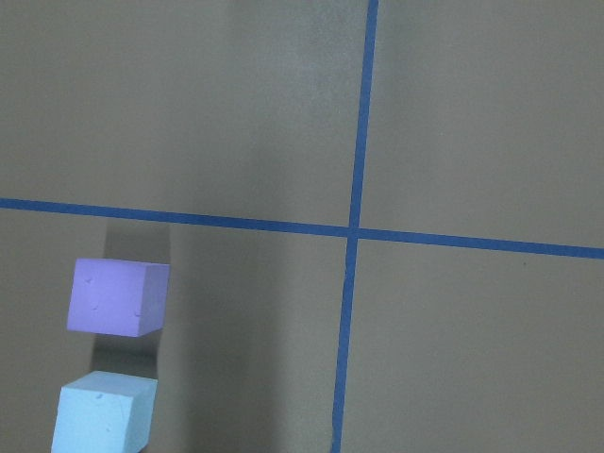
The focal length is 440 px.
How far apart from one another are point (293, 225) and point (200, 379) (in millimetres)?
173

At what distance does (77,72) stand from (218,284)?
0.26 metres

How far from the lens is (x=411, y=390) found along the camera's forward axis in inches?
16.13

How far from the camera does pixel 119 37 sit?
17.61 inches

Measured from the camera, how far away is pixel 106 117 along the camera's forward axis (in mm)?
441

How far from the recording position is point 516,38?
0.43 metres

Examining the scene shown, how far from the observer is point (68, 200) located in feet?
1.43

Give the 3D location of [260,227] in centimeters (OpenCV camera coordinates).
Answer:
(-4.0, 0.3, 42.7)

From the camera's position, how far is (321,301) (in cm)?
41.9

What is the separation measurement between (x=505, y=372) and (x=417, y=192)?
188 mm

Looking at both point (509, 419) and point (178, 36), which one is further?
point (178, 36)

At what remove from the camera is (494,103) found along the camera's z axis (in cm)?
42.9

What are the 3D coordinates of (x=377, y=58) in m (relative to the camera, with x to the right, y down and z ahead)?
(0.076, -0.166, 0.437)

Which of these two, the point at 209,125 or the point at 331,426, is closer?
the point at 331,426

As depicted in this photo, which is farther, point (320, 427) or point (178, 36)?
point (178, 36)

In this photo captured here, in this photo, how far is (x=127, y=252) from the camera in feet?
1.41

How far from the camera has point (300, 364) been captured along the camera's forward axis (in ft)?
1.36

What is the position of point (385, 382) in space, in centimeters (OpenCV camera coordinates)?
(7.9, 14.9, 41.1)

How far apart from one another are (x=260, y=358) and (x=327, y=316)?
0.07 m

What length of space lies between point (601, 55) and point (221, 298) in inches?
17.54

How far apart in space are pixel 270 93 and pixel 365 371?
0.29 meters
